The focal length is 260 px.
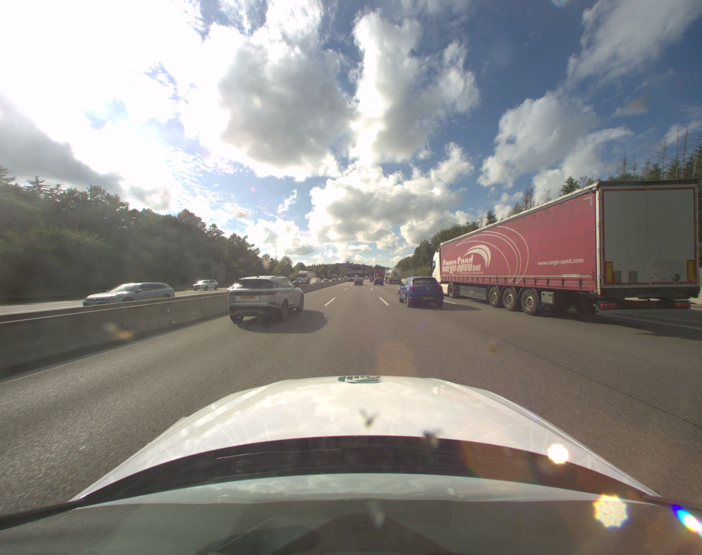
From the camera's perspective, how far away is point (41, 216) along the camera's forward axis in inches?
1570

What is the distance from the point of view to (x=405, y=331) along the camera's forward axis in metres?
7.51

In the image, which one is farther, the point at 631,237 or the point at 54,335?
the point at 631,237

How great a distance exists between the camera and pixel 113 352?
564 centimetres

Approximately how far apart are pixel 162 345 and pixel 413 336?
6.10 m

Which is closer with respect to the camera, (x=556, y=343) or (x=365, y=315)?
(x=556, y=343)

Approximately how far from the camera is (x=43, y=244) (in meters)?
28.9

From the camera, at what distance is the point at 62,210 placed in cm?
4416

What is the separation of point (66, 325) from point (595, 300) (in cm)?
1503

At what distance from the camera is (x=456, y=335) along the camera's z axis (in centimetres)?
683

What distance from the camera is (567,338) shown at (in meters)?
6.27

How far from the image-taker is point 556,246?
849 cm

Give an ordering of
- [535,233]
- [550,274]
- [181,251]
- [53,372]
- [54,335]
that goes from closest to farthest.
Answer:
[53,372] < [54,335] < [550,274] < [535,233] < [181,251]

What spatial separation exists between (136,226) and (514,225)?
2562 inches

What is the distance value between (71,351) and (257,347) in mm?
3864

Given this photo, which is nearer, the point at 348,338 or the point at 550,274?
the point at 348,338

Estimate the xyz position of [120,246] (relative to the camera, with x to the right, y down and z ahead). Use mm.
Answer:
(-43219, -5372, 48318)

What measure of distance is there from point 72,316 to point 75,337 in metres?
0.47

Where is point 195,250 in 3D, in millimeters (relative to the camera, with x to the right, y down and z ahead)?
(-39970, -6260, 65314)

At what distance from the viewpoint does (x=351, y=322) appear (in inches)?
352

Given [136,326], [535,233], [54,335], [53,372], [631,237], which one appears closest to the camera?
[53,372]

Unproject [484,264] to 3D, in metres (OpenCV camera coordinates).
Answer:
(6.55, -0.60, 13.43)

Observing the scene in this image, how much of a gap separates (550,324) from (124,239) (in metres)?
63.1
